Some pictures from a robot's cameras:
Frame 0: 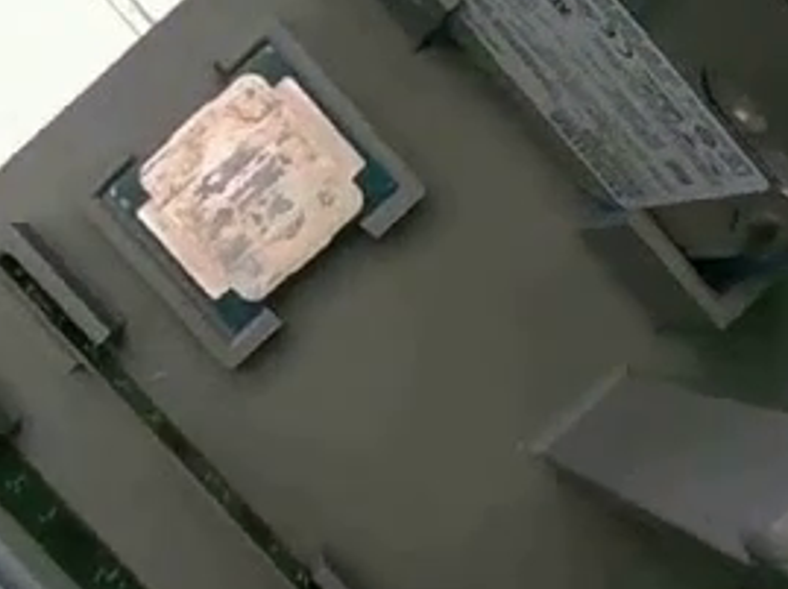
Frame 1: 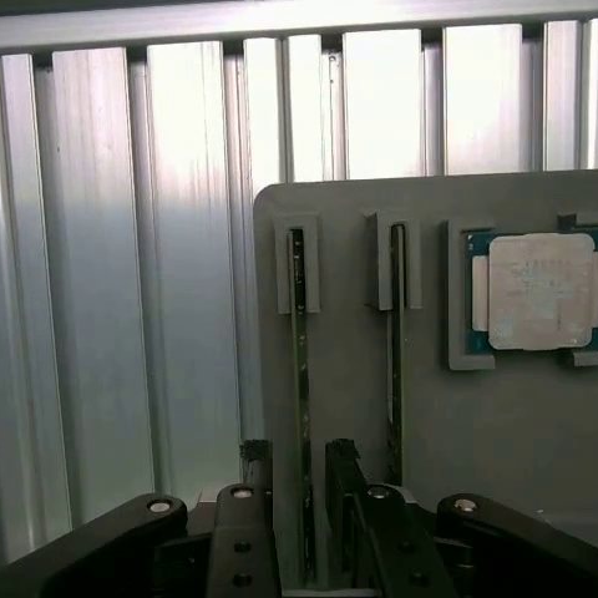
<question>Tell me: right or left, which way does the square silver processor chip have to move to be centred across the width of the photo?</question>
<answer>Left.</answer>
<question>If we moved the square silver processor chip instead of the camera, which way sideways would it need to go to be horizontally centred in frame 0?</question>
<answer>Right.</answer>
